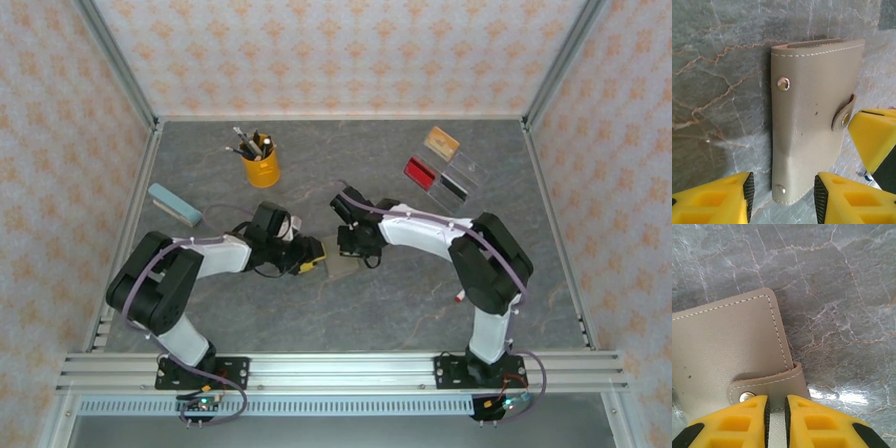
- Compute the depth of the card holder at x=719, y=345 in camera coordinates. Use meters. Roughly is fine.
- about 0.10 m
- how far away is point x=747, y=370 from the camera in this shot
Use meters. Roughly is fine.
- about 0.10 m
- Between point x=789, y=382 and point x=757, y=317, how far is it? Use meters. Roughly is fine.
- about 0.04 m
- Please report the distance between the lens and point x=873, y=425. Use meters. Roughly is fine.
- about 0.11 m
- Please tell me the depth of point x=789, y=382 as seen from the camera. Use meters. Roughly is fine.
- about 0.09 m
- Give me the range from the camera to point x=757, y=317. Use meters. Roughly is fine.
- about 0.09 m
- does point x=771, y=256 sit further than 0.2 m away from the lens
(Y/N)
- N
